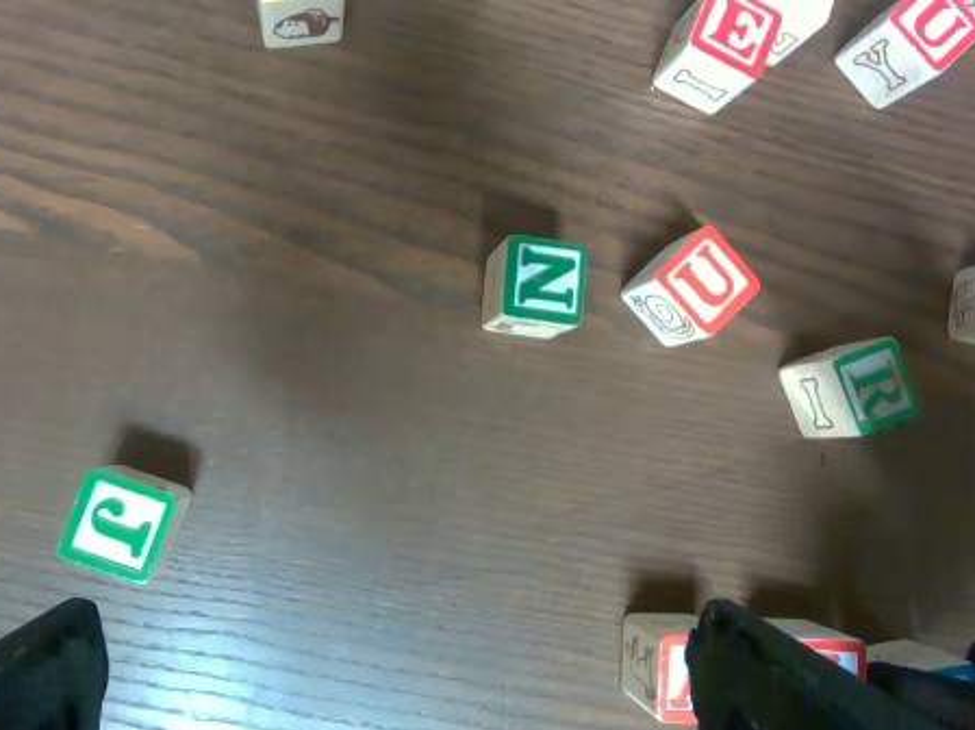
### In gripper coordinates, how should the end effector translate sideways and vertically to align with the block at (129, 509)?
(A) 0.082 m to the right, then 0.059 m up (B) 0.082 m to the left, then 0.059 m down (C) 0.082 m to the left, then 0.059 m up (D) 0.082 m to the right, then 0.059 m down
(B) 0.082 m to the left, then 0.059 m down

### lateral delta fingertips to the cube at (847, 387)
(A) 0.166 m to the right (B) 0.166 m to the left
(A) 0.166 m to the right

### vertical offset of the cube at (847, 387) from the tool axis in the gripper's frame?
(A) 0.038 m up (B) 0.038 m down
(B) 0.038 m down

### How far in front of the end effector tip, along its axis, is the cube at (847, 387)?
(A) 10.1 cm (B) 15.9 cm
(B) 15.9 cm

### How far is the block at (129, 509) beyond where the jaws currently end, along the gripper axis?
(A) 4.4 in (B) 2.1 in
(A) 4.4 in

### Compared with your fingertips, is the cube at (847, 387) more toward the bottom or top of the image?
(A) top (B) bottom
(A) top

